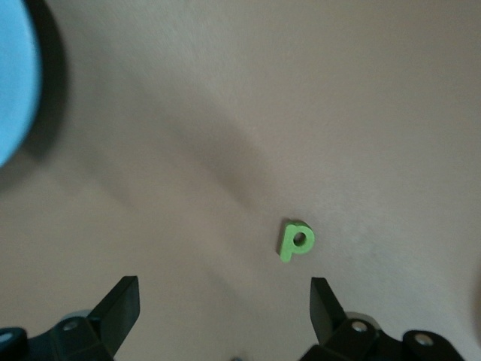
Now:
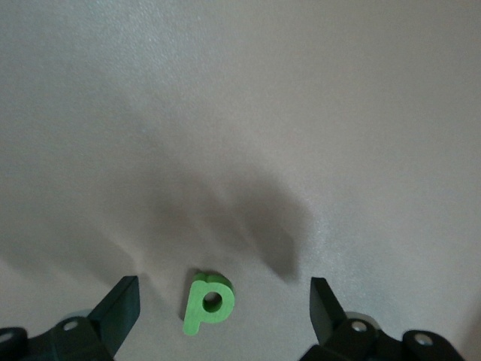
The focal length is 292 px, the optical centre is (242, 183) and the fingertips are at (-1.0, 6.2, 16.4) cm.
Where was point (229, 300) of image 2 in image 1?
[311, 238]
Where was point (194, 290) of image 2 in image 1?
[287, 231]
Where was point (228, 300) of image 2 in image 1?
[310, 237]
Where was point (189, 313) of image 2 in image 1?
[284, 247]
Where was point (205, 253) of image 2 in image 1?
[292, 208]
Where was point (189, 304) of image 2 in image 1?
[285, 240]
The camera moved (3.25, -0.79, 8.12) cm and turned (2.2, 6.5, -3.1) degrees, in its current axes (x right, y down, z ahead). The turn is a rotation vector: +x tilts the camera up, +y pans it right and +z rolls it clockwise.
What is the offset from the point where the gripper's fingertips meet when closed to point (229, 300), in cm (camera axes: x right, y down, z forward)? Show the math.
In image 1: (311, 238)
Lens distortion: small
With the camera's turn undone = (311, 238) rotated by (-2.2, -6.5, 3.1) degrees = (274, 251)
Shift in y = 251 - 300 = -49 px
Pixels from centre = 251 - 183 = 68 px
Depth = (focal length * move down - pixels from centre * move ahead) / shift = (292 * (-0.79) - 68 * 8.12) / (-49) = (-230.68 - 552.16) / (-49) = -782.84 / (-49) = 16.0 cm
Right of the camera = (x - centre x) * depth / focal length = (229 - 242) * 16.0 / 292 = -0.7 cm
Down from the camera = (y - centre y) * depth / focal length = (300 - 183) * 16.0 / 292 = 6.4 cm
From the fingertips = (right, down, depth) - fingertips = (-0.7, 6.4, 16.0) - (-1.0, 6.2, 16.4) = (0.3, 0.2, -0.4) cm
Between the fingers? yes
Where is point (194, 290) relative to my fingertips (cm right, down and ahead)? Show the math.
In image 1: (287, 231)
Lens distortion: small
With the camera's turn undone = (287, 231) rotated by (-2.2, -6.5, 3.1) degrees = (251, 244)
Shift in x = 251 - 194 = 57 px
Pixels from centre = 251 - 242 = 9 px
Depth = (focal length * move right - pixels from centre * move ahead) / shift = (292 * 3.25 - 9 * 8.12) / 57 = (949 - 73.08) / 57 = 875.92 / 57 = 15.4 cm
Right of the camera = (x - centre x) * depth / focal length = (194 - 242) * 15.4 / 292 = -2.5 cm
Down from the camera = (y - centre y) * depth / focal length = (290 - 183) * 15.4 / 292 = 5.6 cm
From the fingertips = (right, down, depth) - fingertips = (-2.5, 5.6, 15.4) - (-1.0, 6.2, 16.4) = (-1.5, -0.6, -1.0) cm
Between the fingers? yes
